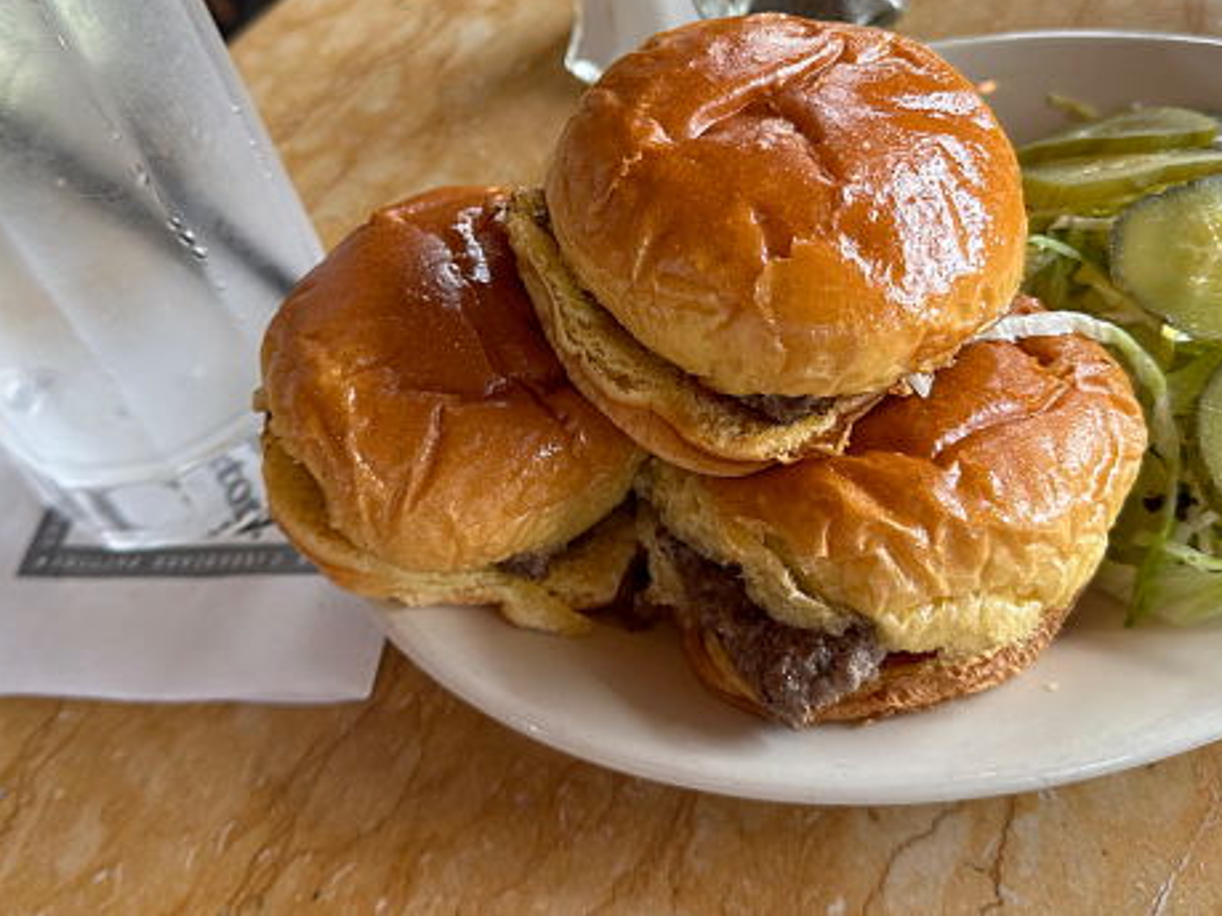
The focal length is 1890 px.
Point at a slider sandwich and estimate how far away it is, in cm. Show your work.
Position in the image: (768, 235)
Edge pixels: (544, 320), (1007, 145)
Apparent size = sqrt((1007 - 544)^2 + (320 - 145)^2) = 495 px
True size: about 7.2 cm
Depth = focal length * true size / apparent size = 1890 * 7.2 / 495 = 27.5 cm
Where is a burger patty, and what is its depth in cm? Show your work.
Position in the image: (773, 643)
Edge pixels: (658, 547), (855, 690)
Apparent size = sqrt((855 - 658)^2 + (690 - 547)^2) = 243 px
True size: about 3.6 cm
Depth = focal length * true size / apparent size = 1890 * 3.6 / 243 = 28.0 cm
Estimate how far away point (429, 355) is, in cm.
29.4
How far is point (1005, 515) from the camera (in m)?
0.272
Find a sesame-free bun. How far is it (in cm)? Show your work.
Position in the image: (927, 523)
Edge pixels: (682, 619), (1146, 432)
Apparent size = sqrt((1146 - 682)^2 + (619 - 432)^2) = 500 px
True size: about 7.3 cm
Depth = focal length * true size / apparent size = 1890 * 7.3 / 500 = 27.6 cm
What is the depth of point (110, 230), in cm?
31.8
